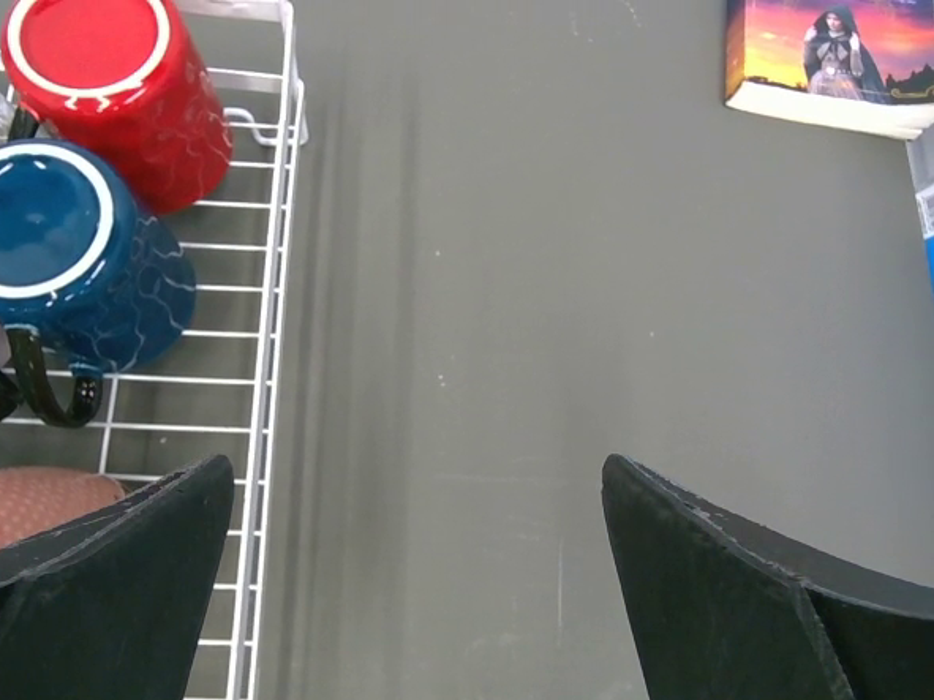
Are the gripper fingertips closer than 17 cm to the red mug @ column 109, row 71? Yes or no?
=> No
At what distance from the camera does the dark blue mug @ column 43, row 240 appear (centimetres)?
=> 25.5 cm
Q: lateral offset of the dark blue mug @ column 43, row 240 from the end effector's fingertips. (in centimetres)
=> Left: 15.7 cm
